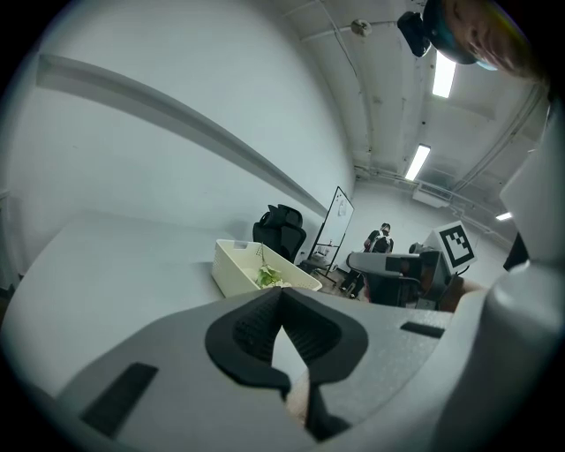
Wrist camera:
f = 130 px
**Okay, how far behind the surface at <305, 168> does the surface at <389, 164> sit (meters)? Answer in a sentence.**
Compared with the surface at <305, 168>, the surface at <389, 164> is farther from the lens by 1.23 m.

**Could you work out the distance between the basket at <232, 270> and the surface at <272, 166> (meters)? Answer in a sentence.**
Taking depth into account, the basket at <232, 270> and the surface at <272, 166> are 1.19 m apart.

**Is the basket at <232, 270> nearer than 0.77 m to the camera or not? (Y/N)**
Y

**Looking at this photo, is the surface at <270, 229> farther from the camera than the surface at <272, 166>? (Y/N)**
N

**Seen from the camera, which is farther off, the surface at <258, 166> or the surface at <334, 281>? Answer in a sentence.**
Of the pair the surface at <258, 166> and the surface at <334, 281>, the one farther out is the surface at <334, 281>.

**what depth is the surface at <216, 243> at
I need it in meters. Answer in a sentence.**
The range from the camera to the surface at <216, 243> is 0.45 m.

**What is the distance between the surface at <305, 168> and the surface at <270, 229>, measured point to point (meters)? Answer in a sentence.**
A string stretched from the surface at <305, 168> to the surface at <270, 229> would measure 1.05 m.

